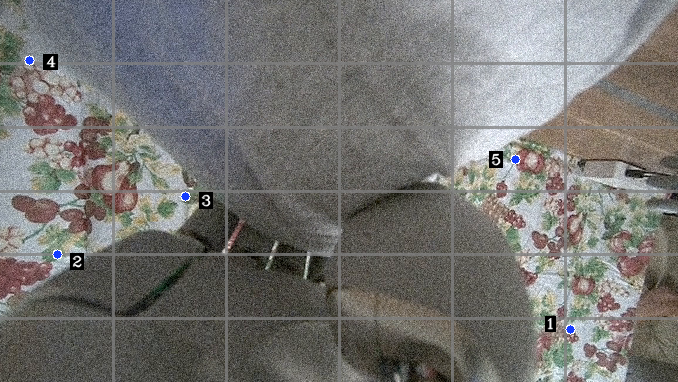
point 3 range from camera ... 483 millimeters
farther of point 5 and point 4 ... point 5
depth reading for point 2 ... 435 millimeters
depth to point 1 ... 813 millimeters
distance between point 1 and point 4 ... 1388 millimeters
